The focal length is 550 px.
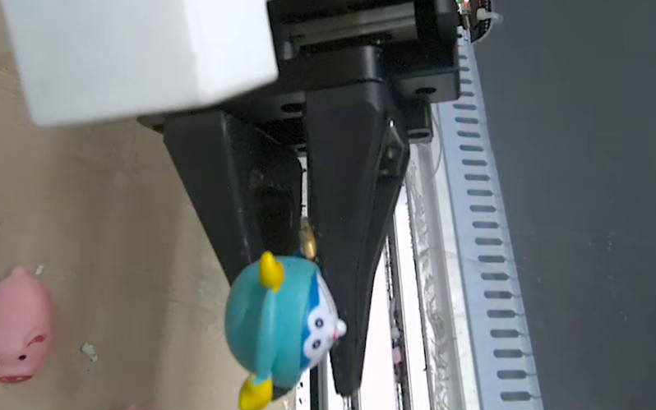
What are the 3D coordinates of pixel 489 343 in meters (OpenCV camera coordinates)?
(0.096, 0.076, 0.339)

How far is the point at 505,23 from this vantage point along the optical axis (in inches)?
17.70

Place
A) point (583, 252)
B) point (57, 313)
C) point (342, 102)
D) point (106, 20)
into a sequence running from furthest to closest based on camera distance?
point (583, 252) → point (57, 313) → point (342, 102) → point (106, 20)

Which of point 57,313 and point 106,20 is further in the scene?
point 57,313

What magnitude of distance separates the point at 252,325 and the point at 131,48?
74 mm

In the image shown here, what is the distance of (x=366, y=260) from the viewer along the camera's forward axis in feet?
0.533

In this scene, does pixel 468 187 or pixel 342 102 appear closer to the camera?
pixel 342 102

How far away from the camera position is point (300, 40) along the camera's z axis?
0.491ft

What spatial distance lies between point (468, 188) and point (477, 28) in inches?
5.55

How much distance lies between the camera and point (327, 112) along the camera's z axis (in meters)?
0.140

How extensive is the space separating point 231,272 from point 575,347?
0.886 ft

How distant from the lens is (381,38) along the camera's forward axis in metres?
0.148

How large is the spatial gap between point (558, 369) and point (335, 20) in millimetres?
274

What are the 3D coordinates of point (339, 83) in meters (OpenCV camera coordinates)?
(0.003, -0.030, 0.141)

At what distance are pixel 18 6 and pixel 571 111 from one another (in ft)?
1.383

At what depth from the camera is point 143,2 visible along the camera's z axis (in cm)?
7.0

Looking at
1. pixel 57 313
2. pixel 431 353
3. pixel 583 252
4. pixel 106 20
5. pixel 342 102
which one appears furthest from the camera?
pixel 583 252

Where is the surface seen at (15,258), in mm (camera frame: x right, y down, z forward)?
(-172, 26, 307)

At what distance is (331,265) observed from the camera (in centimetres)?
14.8

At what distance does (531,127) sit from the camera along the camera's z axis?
0.410 metres

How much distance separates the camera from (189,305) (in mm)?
316

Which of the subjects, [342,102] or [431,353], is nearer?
[342,102]

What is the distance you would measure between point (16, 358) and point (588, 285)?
13.10 inches
